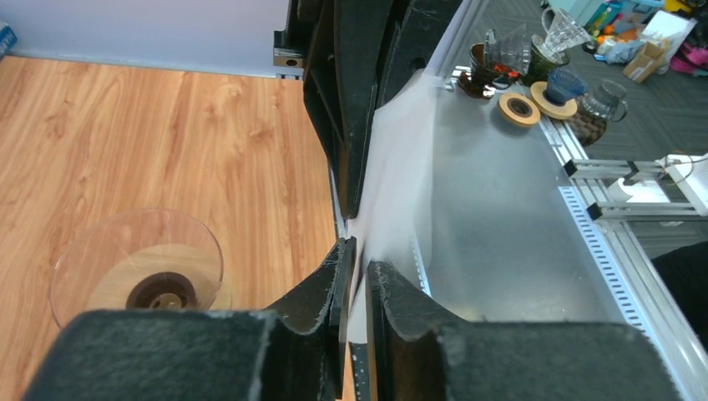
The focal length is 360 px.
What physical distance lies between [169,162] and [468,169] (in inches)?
21.03

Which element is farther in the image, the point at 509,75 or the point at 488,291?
the point at 509,75

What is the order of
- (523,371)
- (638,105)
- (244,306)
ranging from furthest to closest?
(638,105) > (244,306) > (523,371)

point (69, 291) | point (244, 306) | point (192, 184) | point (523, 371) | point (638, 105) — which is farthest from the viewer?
point (638, 105)

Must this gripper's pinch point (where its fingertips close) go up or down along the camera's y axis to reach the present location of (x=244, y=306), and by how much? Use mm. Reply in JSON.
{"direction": "down", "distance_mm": 119}

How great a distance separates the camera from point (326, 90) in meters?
0.18

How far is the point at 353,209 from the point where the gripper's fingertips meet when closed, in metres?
0.04

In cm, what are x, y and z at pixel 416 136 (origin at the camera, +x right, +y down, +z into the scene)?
(2.3, -2.7, 14.7)

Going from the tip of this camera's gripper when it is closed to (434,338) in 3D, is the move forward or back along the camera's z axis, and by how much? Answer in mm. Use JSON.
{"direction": "back", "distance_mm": 110}

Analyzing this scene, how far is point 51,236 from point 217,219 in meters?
0.21

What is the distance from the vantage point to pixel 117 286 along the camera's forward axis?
1.072ft

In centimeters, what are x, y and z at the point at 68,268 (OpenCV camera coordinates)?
(-23.7, 5.3, 29.0)

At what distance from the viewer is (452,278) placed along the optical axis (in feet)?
1.86

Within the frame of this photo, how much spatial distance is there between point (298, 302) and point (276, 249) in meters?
0.47

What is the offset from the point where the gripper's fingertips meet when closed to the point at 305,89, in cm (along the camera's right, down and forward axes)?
(-3.0, -8.2, 5.4)

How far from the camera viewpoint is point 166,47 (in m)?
0.71

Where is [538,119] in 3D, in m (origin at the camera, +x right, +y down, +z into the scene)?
(0.402, -0.189, 0.808)

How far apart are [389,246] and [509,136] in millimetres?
734

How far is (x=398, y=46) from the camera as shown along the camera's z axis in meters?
0.15

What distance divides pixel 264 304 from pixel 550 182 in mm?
606

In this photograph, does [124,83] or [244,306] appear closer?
[244,306]

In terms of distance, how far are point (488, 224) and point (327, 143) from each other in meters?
0.51

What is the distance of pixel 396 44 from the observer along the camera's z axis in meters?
0.15

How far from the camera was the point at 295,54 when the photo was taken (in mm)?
192

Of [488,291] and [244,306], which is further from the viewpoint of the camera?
[488,291]

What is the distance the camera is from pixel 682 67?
3.15 meters

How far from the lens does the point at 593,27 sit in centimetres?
315.1
